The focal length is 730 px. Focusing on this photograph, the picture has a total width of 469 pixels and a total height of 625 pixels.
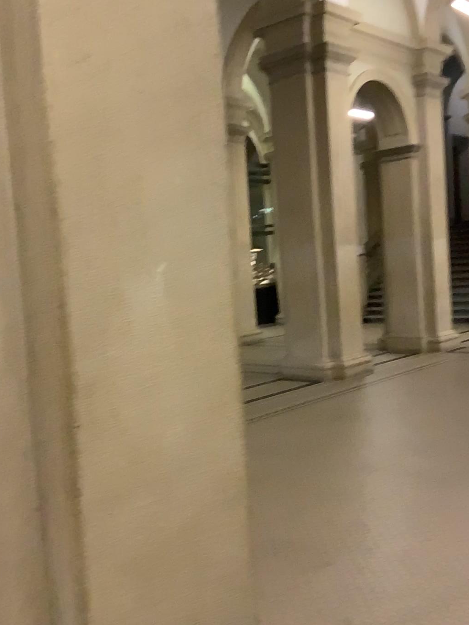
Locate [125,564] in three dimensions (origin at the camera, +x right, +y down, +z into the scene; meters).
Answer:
(-0.24, 0.55, 1.60)

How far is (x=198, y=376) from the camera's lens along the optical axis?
1.77 meters

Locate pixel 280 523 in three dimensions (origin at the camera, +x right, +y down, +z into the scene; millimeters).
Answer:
(263, 1217, 4231)

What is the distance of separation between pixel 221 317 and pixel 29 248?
53cm

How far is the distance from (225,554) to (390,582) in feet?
6.28

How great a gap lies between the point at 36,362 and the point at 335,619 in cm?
216

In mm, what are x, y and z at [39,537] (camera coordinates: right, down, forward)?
(-428, 494, 1603)

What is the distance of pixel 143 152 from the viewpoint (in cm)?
163

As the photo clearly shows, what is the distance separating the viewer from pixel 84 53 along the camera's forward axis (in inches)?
59.3

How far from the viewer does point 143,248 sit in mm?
1630

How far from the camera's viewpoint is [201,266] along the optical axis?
177cm

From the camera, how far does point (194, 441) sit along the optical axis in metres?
1.76

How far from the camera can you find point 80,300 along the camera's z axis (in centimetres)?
150

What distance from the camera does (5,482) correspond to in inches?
60.2

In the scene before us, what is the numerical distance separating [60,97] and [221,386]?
0.79 meters

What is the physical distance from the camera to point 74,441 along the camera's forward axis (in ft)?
4.95
